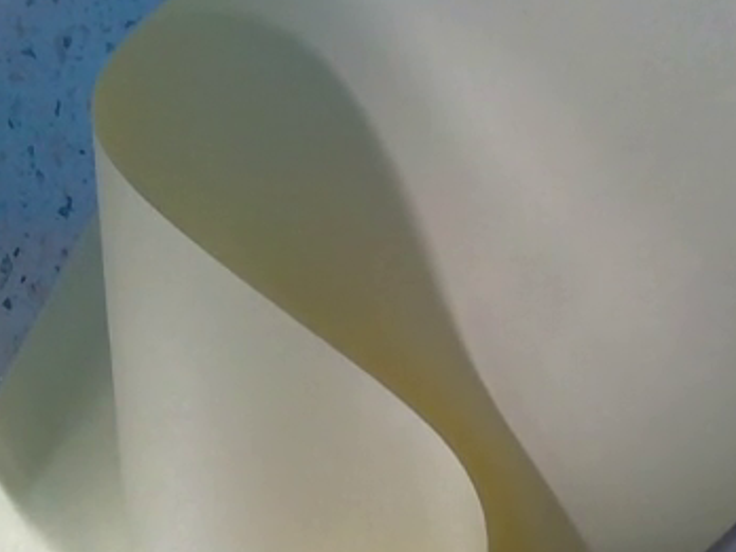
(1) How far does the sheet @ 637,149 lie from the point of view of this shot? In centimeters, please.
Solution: That's 8.2 cm.
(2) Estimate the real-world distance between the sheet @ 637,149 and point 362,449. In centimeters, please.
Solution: It's about 4.6 cm.
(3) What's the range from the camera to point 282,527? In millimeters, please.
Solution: The camera is 103 mm from point 282,527.
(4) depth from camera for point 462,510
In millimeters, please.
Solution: Depth: 90 mm.
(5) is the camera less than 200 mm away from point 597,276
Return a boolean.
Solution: true
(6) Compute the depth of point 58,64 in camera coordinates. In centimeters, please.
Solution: Close to 14.0 cm.
